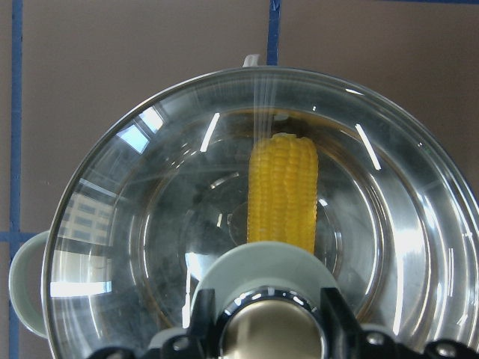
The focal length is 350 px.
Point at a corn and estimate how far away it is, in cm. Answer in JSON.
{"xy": [283, 161], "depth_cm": 22.9}
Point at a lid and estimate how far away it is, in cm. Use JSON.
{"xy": [153, 206], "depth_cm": 24.4}
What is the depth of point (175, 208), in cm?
26.1
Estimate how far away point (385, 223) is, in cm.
23.4
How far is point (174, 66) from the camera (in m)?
0.322
